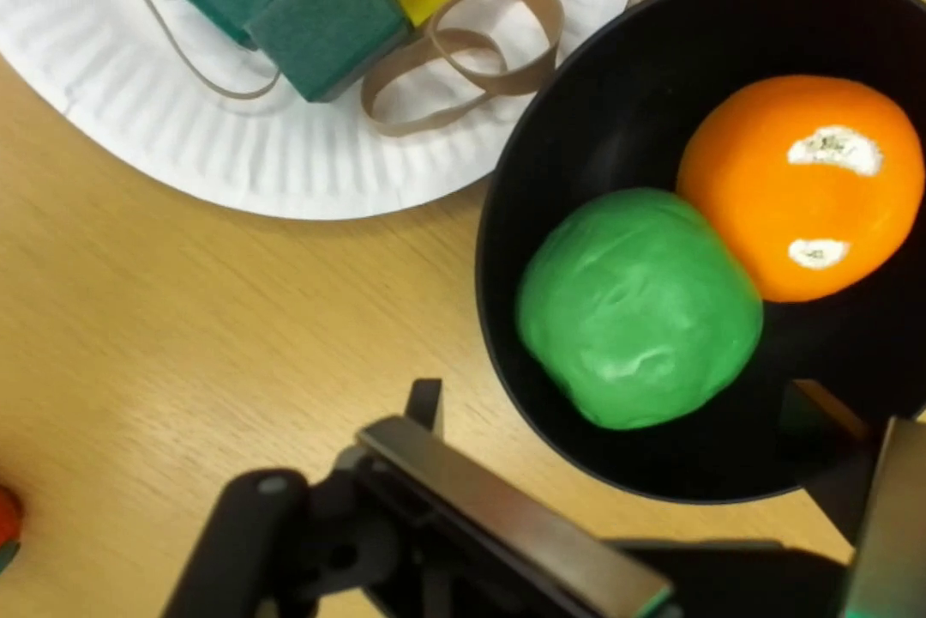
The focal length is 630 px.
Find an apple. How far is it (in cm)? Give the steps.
Location: (639, 309)
Endpoints: (564, 220), (709, 399)
Size in pixels = √((709 - 564)² + (399 - 220)²) = 230 px
Actual size ≈ 7.4 cm
Depth = focal length × actual size / size in pixels = 630 × 7.4 / 230 = 20.3 cm
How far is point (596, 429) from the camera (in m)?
0.241
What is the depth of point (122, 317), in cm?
24.8
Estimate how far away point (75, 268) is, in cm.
24.0
